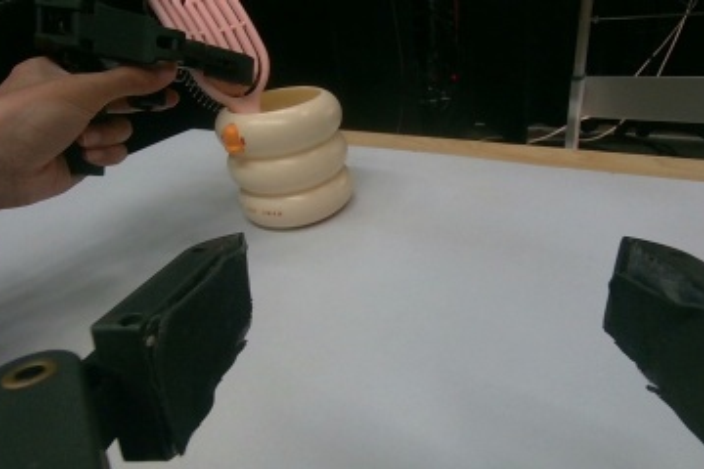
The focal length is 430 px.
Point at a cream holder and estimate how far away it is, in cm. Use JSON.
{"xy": [286, 145], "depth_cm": 31.8}
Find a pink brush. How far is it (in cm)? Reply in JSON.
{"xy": [214, 22], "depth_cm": 33.2}
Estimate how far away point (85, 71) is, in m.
0.286
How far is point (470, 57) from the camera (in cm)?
198.2
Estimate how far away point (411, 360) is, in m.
0.226
